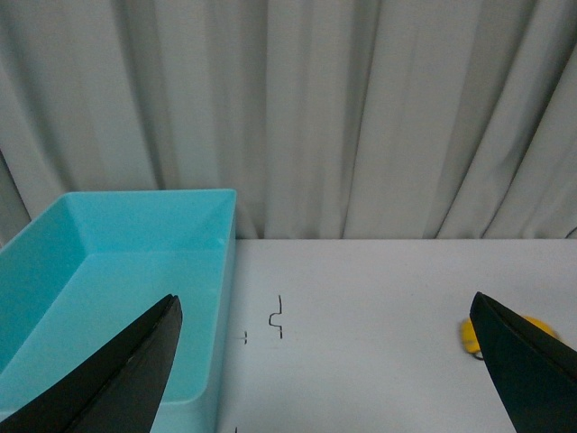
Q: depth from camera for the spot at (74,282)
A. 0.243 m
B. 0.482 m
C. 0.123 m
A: B.
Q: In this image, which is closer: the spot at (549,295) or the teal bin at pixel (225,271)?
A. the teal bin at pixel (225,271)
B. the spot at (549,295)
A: A.
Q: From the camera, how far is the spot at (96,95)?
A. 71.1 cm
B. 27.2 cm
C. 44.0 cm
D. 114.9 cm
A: C.
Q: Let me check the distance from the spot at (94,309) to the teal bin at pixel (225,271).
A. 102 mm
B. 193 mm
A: B.
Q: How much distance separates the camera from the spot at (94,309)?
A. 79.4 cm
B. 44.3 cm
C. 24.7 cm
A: B.
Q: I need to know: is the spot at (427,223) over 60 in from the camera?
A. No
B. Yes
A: A.
